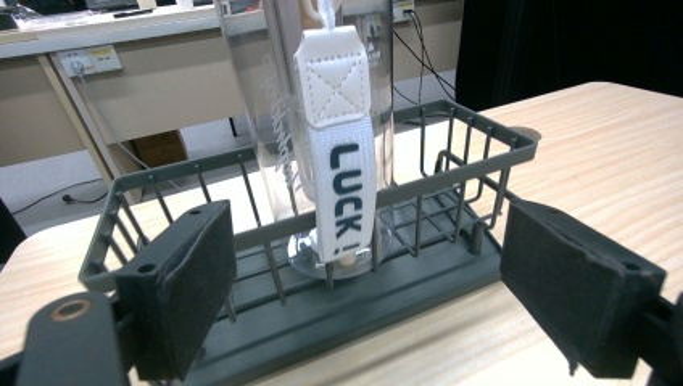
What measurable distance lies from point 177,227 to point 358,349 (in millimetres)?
167

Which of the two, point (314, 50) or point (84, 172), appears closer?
point (314, 50)

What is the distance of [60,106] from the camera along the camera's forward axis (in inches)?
49.59

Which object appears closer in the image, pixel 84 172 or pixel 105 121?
pixel 105 121

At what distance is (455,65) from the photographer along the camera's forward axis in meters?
1.736

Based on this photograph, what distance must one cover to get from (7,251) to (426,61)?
68.37 inches

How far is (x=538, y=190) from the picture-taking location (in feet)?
1.097

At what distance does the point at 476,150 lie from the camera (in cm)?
42.6

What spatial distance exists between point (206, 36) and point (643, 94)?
1328mm

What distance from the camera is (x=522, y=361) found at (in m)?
0.199

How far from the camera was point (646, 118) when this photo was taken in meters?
0.443

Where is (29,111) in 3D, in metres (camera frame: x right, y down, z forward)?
(-1.111, -0.292, 1.236)

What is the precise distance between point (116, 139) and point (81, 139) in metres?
0.116

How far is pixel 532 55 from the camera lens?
1.299 m

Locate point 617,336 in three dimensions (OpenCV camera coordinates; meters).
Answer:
(0.053, 0.028, 0.066)

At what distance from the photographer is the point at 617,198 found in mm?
313

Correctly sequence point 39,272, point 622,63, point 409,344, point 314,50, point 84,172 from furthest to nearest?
point 84,172
point 622,63
point 39,272
point 409,344
point 314,50

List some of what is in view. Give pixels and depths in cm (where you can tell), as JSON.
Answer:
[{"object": "white strap", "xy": [339, 145], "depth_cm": 12.9}, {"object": "basket", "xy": [474, 151]}]
